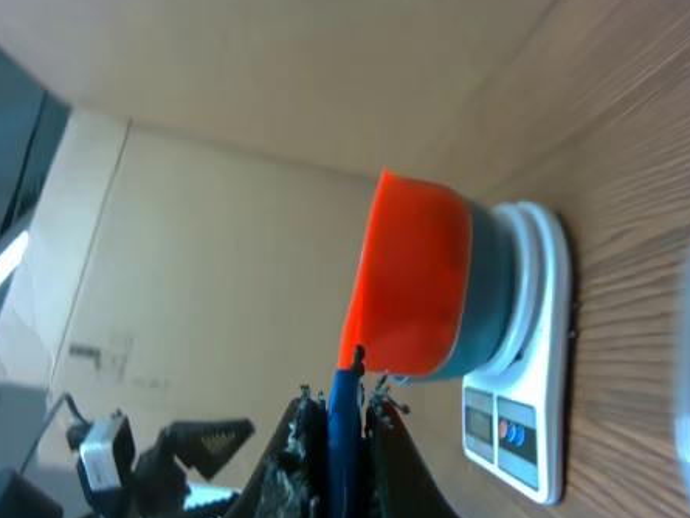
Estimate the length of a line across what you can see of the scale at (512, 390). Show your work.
Actual span ~ 21.5 cm
Edge pixels: (510, 484), (522, 202)
Apparent span = sqrt((522 - 510)**2 + (484 - 202)**2) = 282 px
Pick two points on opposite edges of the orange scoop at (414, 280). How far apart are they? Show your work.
Actual span ~ 7.3 cm
Edge pixels: (359, 268), (463, 291)
Apparent span = sqrt((463 - 359)**2 + (291 - 268)**2) = 107 px
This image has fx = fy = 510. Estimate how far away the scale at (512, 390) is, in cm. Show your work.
Distance from the camera = focal length * actual span / apparent span = 510 * 21.5 / 282 = 38.9 cm
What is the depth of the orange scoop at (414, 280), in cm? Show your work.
Distance from the camera = focal length * actual span / apparent span = 510 * 7.3 / 107 = 34.8 cm
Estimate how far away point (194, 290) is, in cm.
114.3
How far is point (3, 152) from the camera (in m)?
2.776
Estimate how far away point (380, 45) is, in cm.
62.6
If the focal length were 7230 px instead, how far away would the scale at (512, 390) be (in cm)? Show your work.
Distance from the camera = focal length * actual span / apparent span = 7230 * 21.5 / 282 = 551.2 cm
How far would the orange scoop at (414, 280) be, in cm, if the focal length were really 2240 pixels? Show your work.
Distance from the camera = focal length * actual span / apparent span = 2240 * 7.3 / 107 = 152.8 cm
